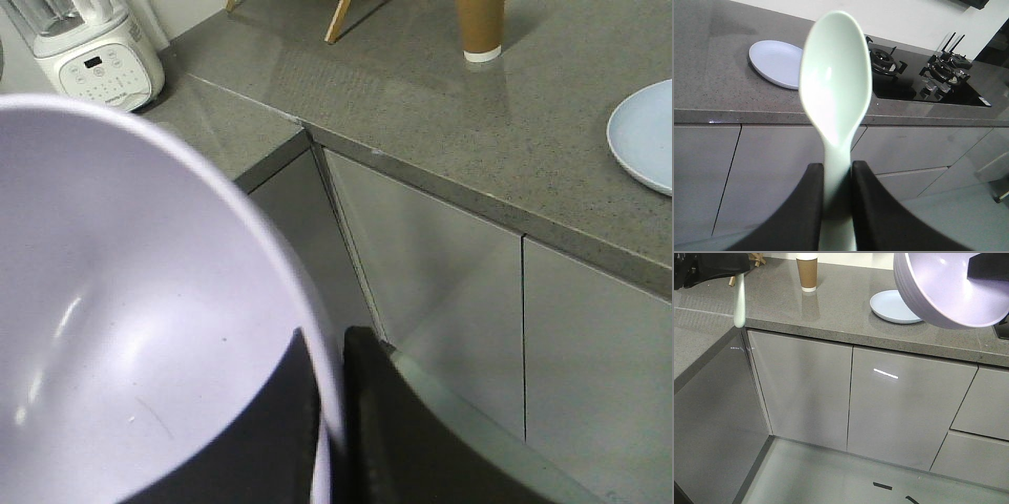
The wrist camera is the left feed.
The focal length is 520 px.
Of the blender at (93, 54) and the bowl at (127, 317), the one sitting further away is the blender.
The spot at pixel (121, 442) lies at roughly 0.158 metres from the camera.
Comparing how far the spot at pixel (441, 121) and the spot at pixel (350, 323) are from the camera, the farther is the spot at pixel (350, 323).
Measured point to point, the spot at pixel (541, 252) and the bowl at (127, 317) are 0.579 metres apart.
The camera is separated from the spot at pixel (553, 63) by 0.798 metres.
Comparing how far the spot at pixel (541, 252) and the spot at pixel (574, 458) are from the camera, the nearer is the spot at pixel (541, 252).
